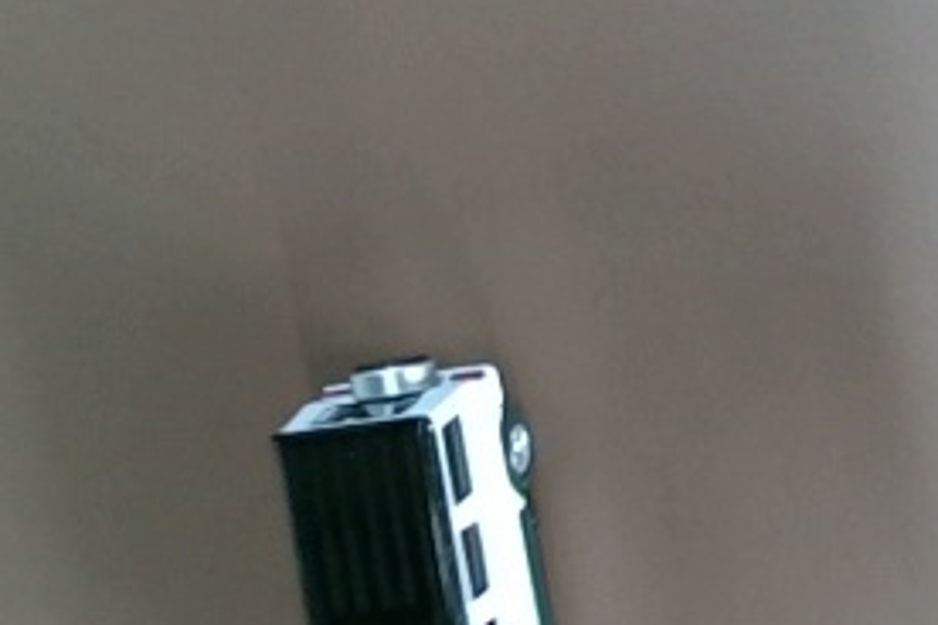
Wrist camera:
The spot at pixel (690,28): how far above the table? 0.0 centimeters
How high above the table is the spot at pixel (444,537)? 4.8 centimeters
